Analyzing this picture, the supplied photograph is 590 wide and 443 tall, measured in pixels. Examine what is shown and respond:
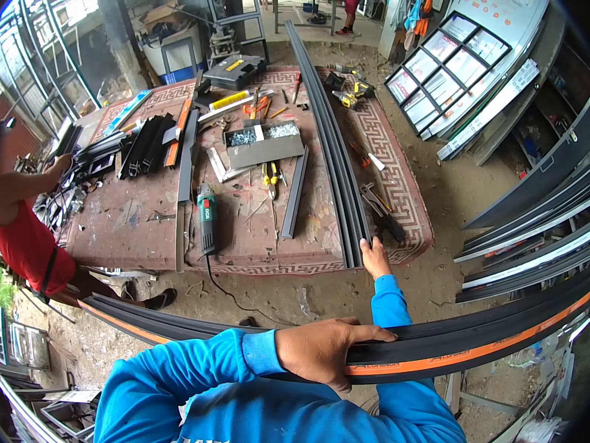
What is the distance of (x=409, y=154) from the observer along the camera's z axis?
1920 millimetres

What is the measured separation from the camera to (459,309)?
130.7 cm

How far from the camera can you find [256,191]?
81.8 cm

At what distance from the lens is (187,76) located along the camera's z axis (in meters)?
2.095

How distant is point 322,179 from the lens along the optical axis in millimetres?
871

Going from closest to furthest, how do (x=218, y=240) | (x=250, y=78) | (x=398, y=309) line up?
(x=398, y=309) < (x=218, y=240) < (x=250, y=78)

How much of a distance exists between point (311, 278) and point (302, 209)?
77.4 centimetres

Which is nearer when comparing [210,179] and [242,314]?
[210,179]

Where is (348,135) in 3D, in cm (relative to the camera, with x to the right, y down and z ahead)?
(24.7, -38.8, 96.2)

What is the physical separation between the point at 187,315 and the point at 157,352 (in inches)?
50.97

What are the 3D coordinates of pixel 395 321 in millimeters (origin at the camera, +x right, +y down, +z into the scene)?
(225, 221, 435)

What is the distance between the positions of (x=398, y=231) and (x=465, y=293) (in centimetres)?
127.3

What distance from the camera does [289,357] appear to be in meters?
0.222

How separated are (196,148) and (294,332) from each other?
87.1 centimetres

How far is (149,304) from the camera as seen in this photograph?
1190mm

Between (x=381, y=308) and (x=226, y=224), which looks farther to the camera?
(x=226, y=224)

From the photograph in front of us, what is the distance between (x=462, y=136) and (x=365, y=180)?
1.648 meters

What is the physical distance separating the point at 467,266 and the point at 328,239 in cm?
151.0

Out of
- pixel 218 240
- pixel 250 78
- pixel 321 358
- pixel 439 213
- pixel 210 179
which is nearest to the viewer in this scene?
pixel 321 358

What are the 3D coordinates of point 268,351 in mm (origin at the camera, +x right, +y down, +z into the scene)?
(-28, 147, 226)

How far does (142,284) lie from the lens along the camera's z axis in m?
1.373

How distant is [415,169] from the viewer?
190.0 centimetres

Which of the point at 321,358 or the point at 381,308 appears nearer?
the point at 321,358
